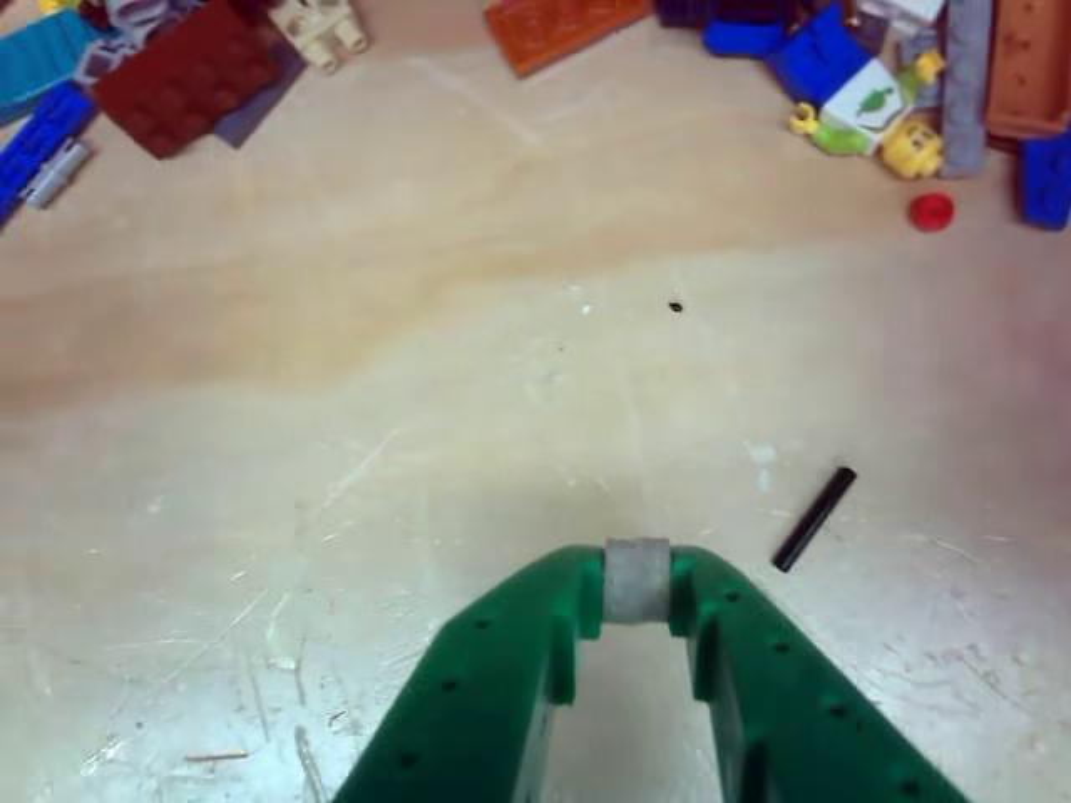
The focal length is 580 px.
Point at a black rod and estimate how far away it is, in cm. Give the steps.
Location: (814, 517)
Opposite edges: (778, 567), (849, 468)
Apparent size = √((849 − 778)² + (567 − 468)²) = 122 px
True size ≈ 3.7 cm
Distance = focal length × true size / apparent size = 580 × 3.7 / 122 = 17.6 cm
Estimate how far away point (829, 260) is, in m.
0.184
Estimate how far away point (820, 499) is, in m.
0.175
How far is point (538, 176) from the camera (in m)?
0.192
